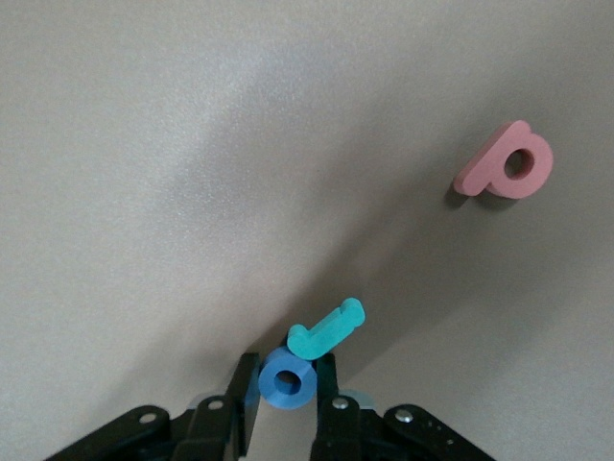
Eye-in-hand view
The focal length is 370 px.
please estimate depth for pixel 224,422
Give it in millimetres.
Relative to the camera, pixel 224,422 sits at a depth of 108 mm.
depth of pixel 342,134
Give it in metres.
From where the picture was taken, pixel 342,134 is about 0.138 m away.
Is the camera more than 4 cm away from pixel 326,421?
Yes.
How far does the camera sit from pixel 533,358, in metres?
Pixel 533,358 has a depth from the camera of 0.159 m.
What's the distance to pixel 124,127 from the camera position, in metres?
Measured from the camera, pixel 124,127 is 0.135 m away.
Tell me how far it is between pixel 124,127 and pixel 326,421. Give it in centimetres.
Pixel 124,127 and pixel 326,421 are 12.2 cm apart.
